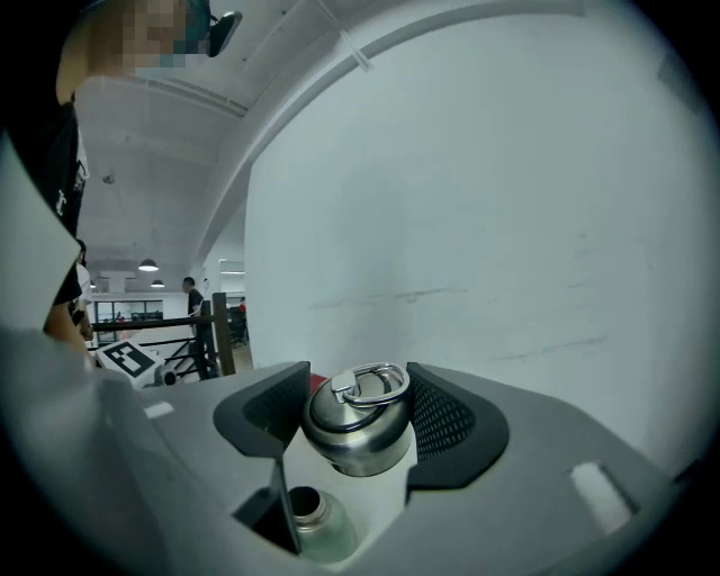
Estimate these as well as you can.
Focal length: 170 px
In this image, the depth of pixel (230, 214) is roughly 1.59 m.
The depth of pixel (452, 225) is 0.32 m.
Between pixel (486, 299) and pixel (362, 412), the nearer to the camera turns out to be pixel (362, 412).
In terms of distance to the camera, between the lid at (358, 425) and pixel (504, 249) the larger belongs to pixel (504, 249).
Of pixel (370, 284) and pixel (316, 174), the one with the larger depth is pixel (316, 174).
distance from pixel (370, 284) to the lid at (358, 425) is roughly 0.38 m
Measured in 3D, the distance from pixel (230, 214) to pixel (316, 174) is 1.72 m.
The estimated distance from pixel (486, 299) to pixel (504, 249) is 0.11 m.
